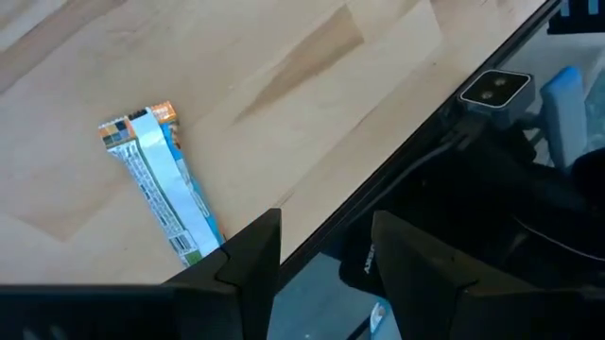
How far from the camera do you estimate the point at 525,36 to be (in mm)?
312

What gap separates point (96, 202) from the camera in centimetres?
19.0

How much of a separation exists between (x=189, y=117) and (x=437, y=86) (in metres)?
0.221

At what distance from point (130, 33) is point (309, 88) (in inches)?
4.62

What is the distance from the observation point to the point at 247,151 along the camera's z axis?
223 mm

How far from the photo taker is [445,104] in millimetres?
296

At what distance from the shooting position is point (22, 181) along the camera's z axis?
170 millimetres

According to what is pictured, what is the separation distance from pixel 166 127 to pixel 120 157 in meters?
0.031

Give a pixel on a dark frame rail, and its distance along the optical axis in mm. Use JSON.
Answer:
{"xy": [426, 142], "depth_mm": 299}

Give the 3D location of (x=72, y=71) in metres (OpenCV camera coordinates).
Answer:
(-0.125, -0.055, 0.163)

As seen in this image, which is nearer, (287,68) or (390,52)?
(287,68)

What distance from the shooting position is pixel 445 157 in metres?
0.302

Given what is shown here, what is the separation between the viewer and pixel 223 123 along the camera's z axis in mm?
208

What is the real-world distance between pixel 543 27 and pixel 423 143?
7.28 inches

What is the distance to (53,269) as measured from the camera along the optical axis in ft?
0.632

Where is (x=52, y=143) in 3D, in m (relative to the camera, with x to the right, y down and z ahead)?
(-0.141, -0.017, 0.170)

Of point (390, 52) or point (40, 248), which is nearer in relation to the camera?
point (40, 248)

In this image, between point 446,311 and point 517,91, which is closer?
point 446,311
